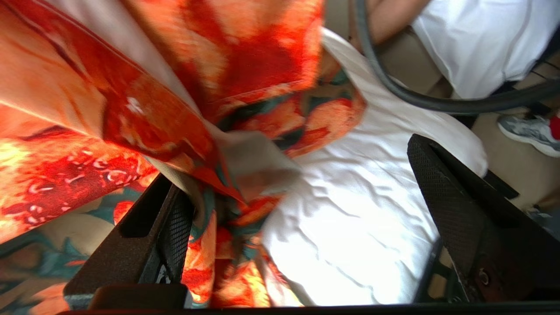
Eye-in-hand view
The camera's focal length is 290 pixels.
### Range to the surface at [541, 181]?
Around 107.0cm.

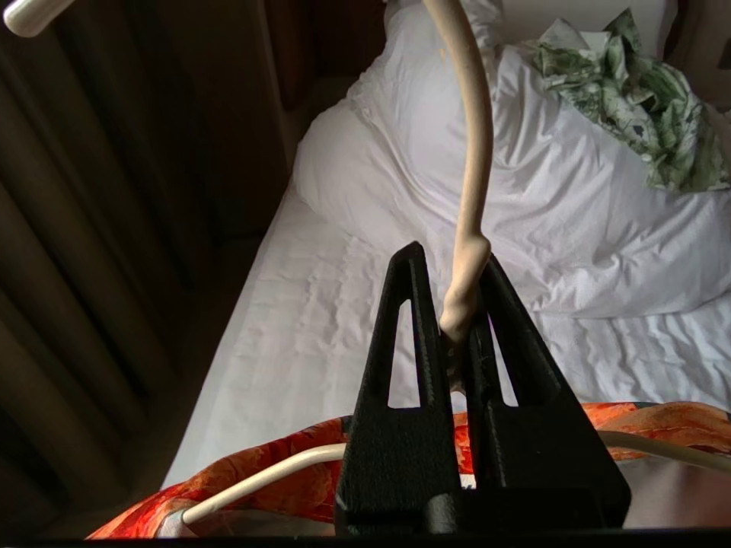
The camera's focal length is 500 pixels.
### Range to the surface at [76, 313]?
Around 138.6cm.

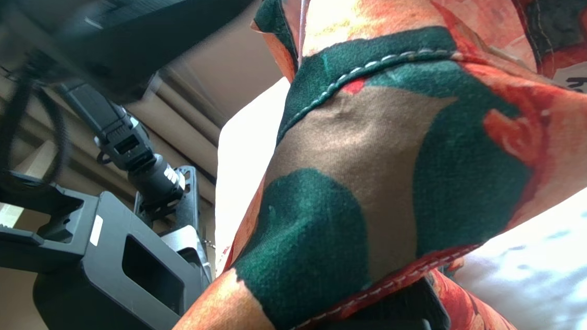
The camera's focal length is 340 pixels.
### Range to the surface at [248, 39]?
Around 150.7cm.

